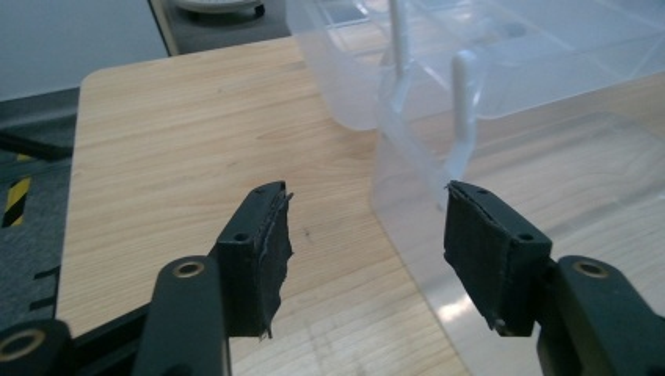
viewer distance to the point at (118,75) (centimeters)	38.6
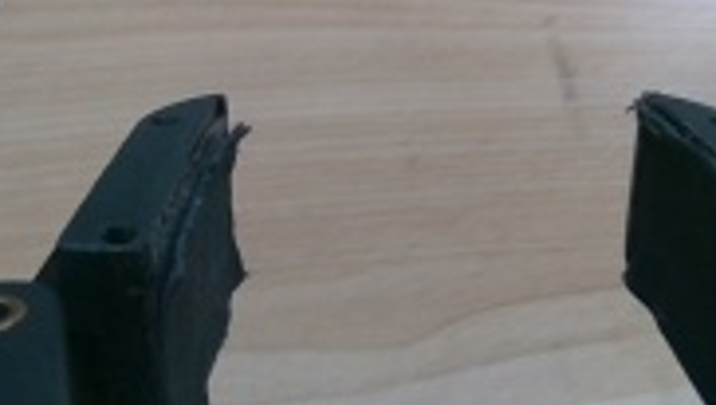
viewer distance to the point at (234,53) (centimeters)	22.2
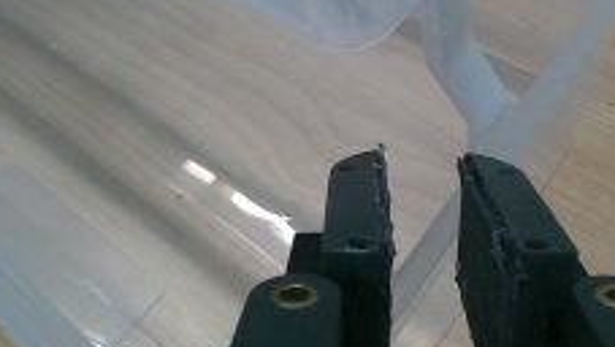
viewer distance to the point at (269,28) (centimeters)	28.6
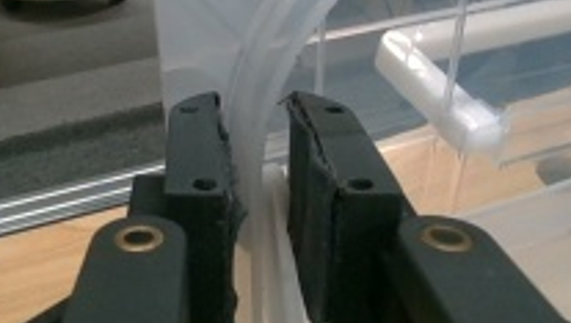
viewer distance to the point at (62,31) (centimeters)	168.1
